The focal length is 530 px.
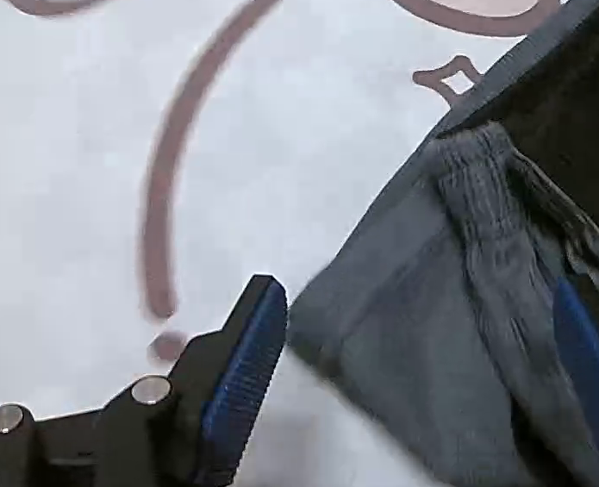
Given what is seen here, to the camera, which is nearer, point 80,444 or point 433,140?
point 80,444

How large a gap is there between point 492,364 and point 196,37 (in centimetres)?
18.0

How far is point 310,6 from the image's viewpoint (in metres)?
0.221

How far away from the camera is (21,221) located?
0.203 meters

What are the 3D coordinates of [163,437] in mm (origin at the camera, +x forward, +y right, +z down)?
(81, -23, 32)

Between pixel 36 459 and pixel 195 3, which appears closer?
pixel 36 459

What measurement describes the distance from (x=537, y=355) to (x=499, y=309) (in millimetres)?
21

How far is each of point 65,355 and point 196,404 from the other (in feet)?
0.419

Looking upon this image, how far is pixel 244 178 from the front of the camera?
0.204m

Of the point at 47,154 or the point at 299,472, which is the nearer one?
the point at 299,472

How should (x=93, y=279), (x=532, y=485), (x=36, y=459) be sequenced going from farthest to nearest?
1. (x=93, y=279)
2. (x=532, y=485)
3. (x=36, y=459)

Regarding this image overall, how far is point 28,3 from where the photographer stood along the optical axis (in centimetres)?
23.0

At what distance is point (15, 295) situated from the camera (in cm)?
19.5

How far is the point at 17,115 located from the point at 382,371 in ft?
0.623

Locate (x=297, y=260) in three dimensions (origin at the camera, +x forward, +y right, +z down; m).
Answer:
(0.195, -0.001, 0.006)

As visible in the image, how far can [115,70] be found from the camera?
218mm

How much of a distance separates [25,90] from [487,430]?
0.238 m

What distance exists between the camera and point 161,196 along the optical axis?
0.669 feet

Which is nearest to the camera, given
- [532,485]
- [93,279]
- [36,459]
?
[36,459]

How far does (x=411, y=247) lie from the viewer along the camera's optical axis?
0.177 m

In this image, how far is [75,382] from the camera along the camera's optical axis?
0.610ft

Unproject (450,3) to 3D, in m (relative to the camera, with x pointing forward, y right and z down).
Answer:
(0.218, 0.067, -0.110)

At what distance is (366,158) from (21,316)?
155mm
